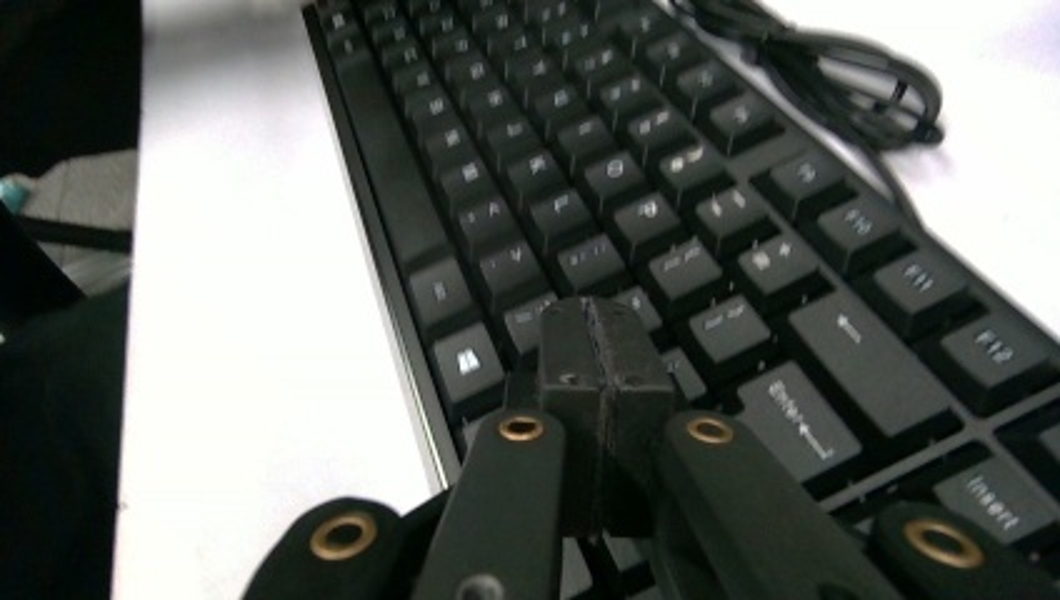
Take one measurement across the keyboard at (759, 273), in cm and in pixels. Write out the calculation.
Physical size: about 17.3 cm
Endpoints: (361, 208), (1025, 318)
Apparent size = sqrt((1025 - 361)^2 + (318 - 208)^2) = 673 px
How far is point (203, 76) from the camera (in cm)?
27.2
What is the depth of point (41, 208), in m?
1.377
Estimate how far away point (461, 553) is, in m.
0.049
